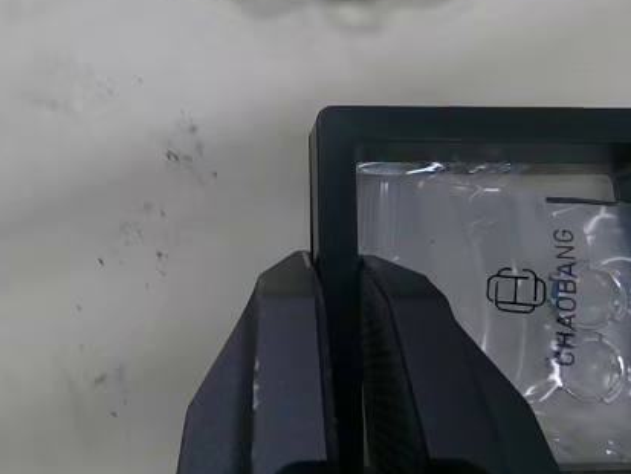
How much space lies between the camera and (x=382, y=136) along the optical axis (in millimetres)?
99

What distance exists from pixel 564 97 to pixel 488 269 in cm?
4.6

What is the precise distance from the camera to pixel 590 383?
0.10 metres

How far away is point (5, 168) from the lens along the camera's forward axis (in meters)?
0.11

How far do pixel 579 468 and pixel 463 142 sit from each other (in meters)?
0.06

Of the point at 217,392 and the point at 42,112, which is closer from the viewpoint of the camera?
the point at 217,392

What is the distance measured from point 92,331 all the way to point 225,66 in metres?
0.06

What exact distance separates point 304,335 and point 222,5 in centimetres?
8.1

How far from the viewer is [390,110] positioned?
4.01 inches

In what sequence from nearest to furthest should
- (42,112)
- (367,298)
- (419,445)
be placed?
(419,445) < (367,298) < (42,112)

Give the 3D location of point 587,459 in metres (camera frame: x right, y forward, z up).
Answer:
(0.044, 0.100, -0.036)

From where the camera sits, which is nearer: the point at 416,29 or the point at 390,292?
the point at 390,292

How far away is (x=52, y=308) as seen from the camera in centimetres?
10.9

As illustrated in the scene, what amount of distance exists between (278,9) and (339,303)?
66mm

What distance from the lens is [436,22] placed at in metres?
0.12

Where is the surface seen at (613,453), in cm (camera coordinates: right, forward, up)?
(4.9, 9.9, -3.5)

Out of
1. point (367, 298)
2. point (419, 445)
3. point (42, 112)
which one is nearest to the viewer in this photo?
point (419, 445)

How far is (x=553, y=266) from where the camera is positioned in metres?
0.10

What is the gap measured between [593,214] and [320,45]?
0.06m

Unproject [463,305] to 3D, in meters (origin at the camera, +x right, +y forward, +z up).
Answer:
(0.025, 0.103, -0.012)

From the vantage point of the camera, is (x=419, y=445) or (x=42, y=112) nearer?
(x=419, y=445)

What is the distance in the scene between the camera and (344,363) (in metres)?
0.09

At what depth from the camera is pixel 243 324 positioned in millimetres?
77
